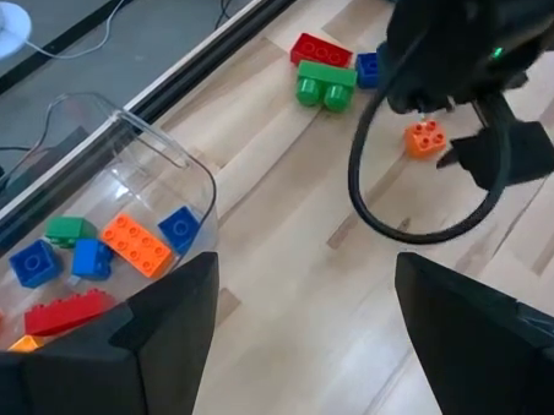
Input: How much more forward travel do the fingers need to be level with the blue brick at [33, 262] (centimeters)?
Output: That'd be 22.2 cm.
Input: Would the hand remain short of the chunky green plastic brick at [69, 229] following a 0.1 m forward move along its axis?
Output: Yes
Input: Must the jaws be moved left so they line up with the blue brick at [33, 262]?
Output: Yes
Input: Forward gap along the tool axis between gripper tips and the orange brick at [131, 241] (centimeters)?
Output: Around 23.2 cm to go.
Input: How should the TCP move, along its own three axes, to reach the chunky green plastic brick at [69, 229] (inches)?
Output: The gripper should go 7.6 in left, 3.6 in down and 8.9 in forward.
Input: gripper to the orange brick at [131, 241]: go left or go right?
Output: Left, that's it.
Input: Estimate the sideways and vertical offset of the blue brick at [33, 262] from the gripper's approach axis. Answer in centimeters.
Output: Aligning the claw with the blue brick at [33, 262] in gripper coordinates takes 23.1 cm left and 12.3 cm down.
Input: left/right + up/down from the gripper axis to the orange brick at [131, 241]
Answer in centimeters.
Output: The alignment correction needed for the orange brick at [131, 241] in gripper coordinates is 14.1 cm left and 10.7 cm down.
